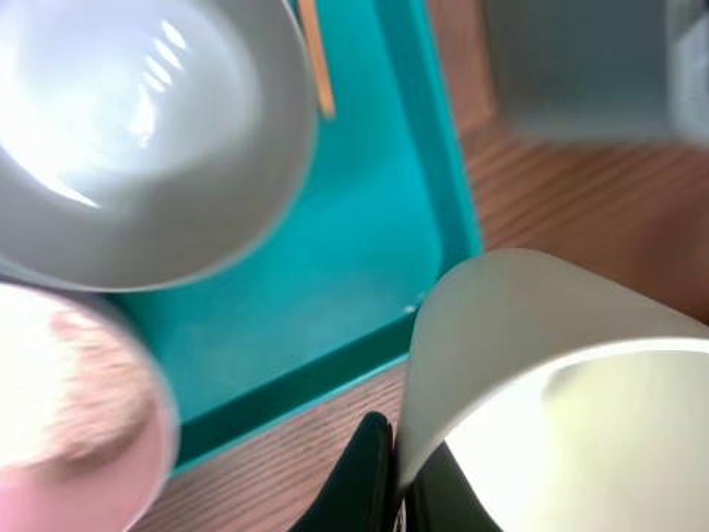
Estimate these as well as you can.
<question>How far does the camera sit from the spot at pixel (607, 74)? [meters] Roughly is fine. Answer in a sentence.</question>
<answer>The camera sees the spot at pixel (607, 74) at a depth of 0.17 meters.</answer>
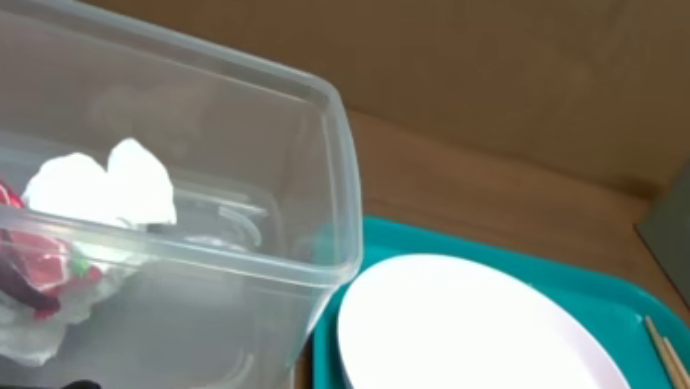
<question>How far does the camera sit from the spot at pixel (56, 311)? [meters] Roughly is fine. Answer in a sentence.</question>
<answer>The camera sees the spot at pixel (56, 311) at a depth of 0.23 meters.</answer>
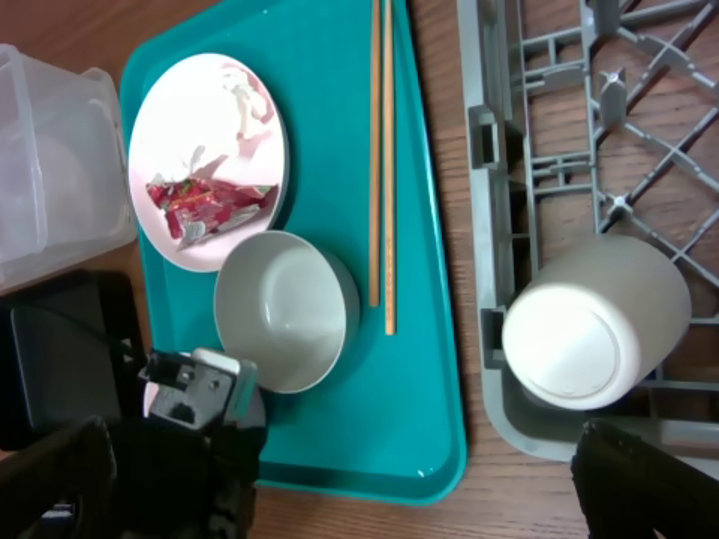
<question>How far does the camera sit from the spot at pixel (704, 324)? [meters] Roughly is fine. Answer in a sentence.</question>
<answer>The camera sees the spot at pixel (704, 324) at a depth of 0.27 meters.</answer>
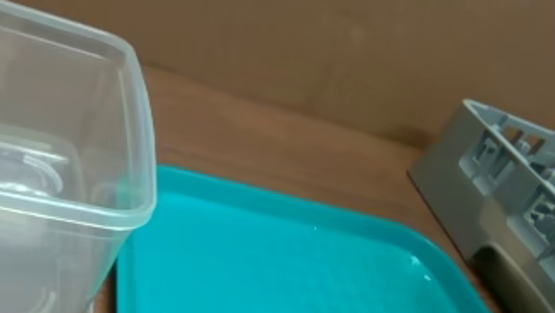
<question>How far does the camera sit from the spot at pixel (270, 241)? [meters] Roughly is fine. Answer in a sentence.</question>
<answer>The camera sees the spot at pixel (270, 241) at a depth of 0.43 meters.</answer>
